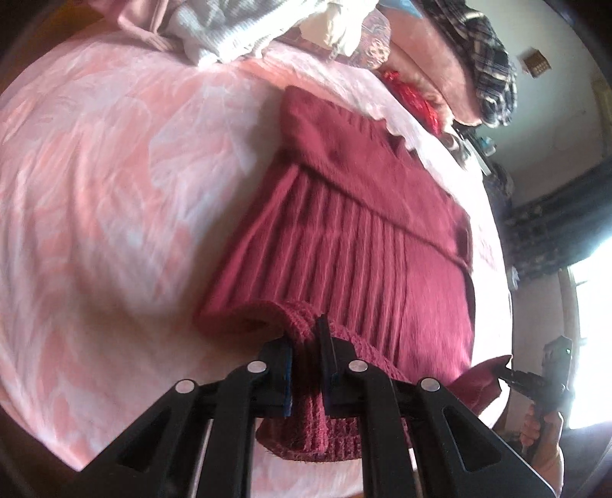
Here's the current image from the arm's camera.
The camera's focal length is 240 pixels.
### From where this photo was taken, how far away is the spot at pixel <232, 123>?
24.9 centimetres

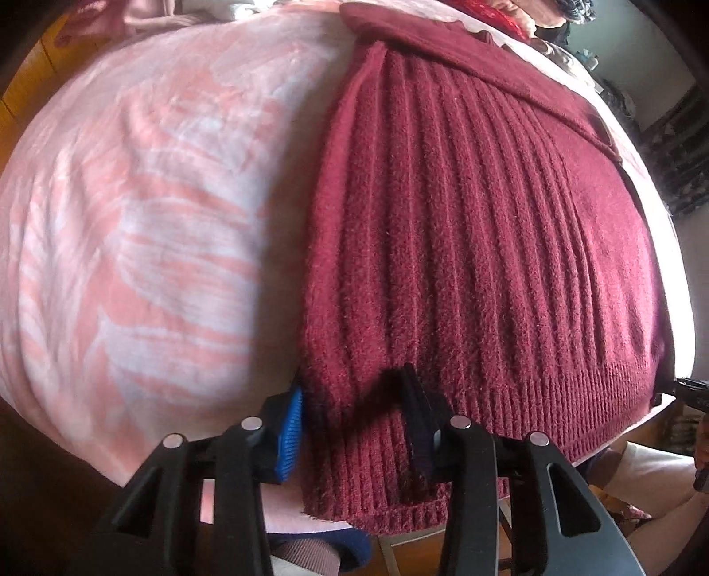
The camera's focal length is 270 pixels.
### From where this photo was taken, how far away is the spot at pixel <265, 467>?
6.3 centimetres

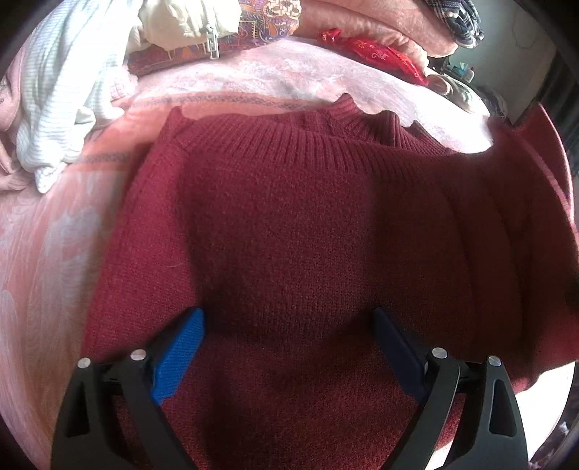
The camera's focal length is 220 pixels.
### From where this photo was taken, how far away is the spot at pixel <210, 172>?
12.4 centimetres

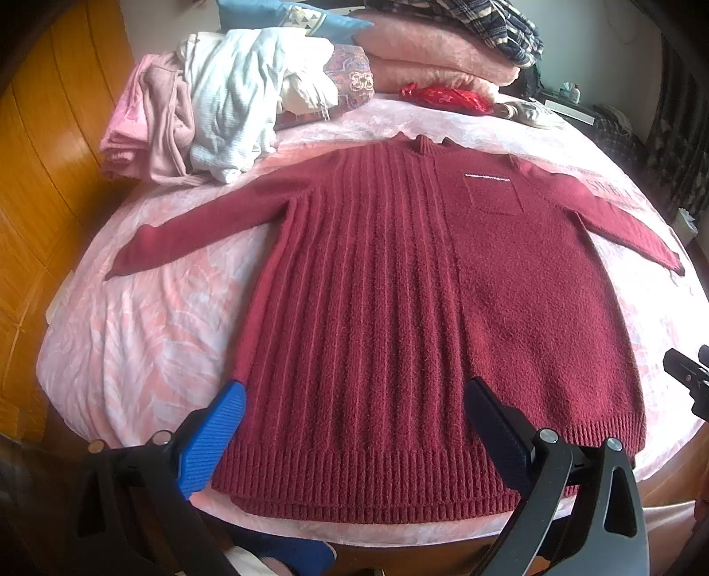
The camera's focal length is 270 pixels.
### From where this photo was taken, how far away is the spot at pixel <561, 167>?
44.2 centimetres

